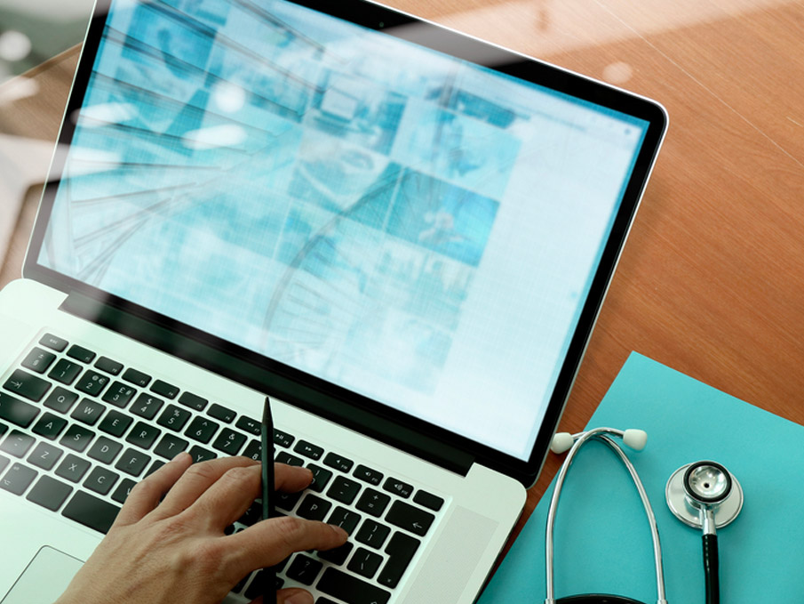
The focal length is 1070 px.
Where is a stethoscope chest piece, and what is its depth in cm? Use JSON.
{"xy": [704, 493], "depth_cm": 66.9}
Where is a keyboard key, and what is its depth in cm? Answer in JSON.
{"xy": [354, 591], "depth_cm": 61.9}
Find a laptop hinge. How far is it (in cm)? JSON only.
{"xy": [267, 379], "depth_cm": 69.0}
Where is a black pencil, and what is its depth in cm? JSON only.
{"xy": [272, 568], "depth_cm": 60.2}
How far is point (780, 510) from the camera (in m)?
0.687
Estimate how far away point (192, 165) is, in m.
0.696
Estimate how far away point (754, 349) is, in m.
0.753
